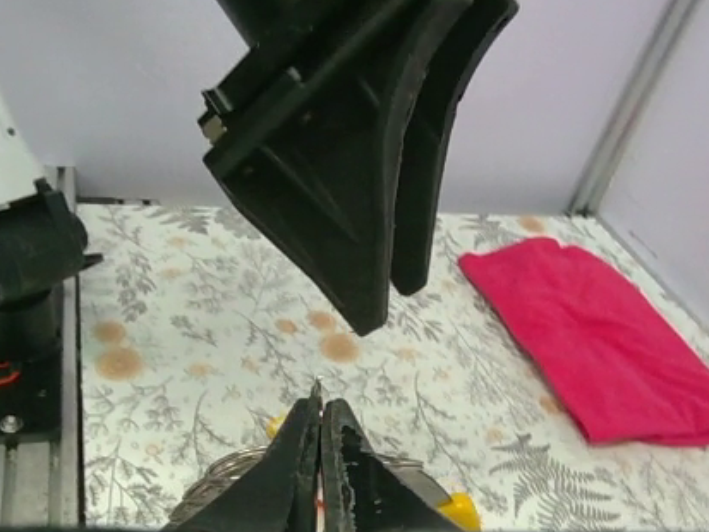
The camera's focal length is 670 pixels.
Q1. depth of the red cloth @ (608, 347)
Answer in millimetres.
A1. 710

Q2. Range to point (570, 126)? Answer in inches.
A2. 38.2

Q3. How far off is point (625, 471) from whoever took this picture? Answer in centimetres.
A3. 59.3

